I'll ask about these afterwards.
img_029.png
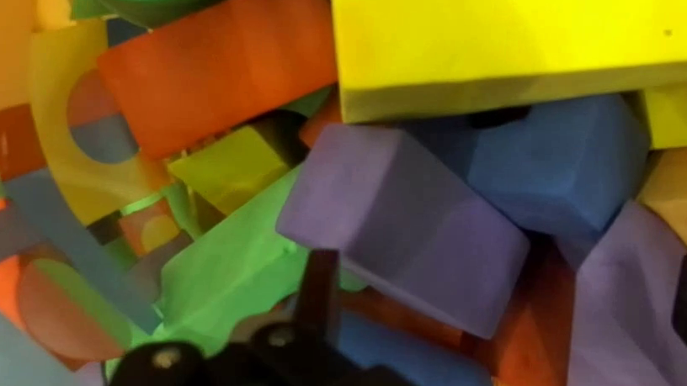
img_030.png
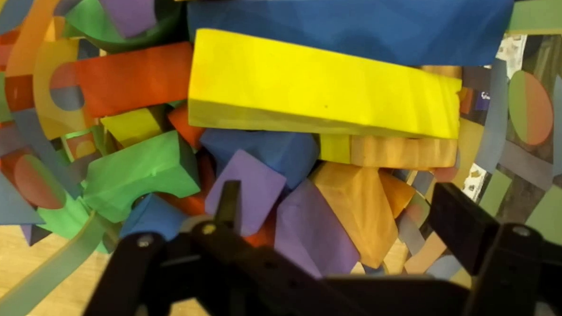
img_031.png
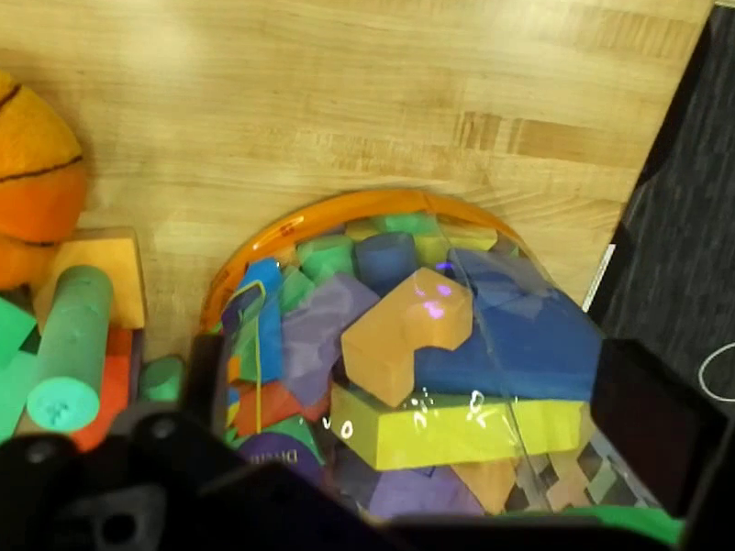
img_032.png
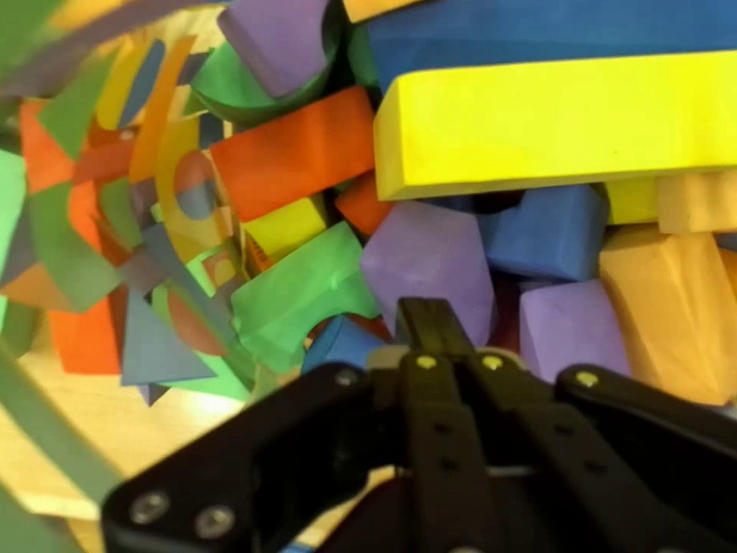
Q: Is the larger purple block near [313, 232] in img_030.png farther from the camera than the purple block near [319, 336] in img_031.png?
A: no
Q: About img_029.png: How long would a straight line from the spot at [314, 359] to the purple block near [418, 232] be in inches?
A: 2.9 in
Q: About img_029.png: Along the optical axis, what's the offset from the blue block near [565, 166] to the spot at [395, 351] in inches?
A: 1.9 in
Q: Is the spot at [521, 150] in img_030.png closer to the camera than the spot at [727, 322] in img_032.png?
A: yes
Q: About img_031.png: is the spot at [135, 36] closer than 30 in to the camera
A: yes
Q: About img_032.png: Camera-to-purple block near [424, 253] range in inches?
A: 9.0 in
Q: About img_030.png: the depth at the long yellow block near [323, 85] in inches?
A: 7.2 in
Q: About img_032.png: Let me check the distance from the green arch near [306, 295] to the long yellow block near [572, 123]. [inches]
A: 5.3 in
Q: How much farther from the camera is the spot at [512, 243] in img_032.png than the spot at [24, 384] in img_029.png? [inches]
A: 3.1 in
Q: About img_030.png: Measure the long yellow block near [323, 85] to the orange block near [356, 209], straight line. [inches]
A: 3.9 in
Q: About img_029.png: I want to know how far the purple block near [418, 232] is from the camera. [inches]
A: 6.8 in
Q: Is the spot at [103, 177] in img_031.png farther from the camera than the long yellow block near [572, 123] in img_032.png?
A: yes
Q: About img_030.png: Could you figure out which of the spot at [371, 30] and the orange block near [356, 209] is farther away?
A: the orange block near [356, 209]
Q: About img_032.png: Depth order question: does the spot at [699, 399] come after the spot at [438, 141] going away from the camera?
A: yes
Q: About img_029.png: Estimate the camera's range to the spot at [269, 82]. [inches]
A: 8.1 in
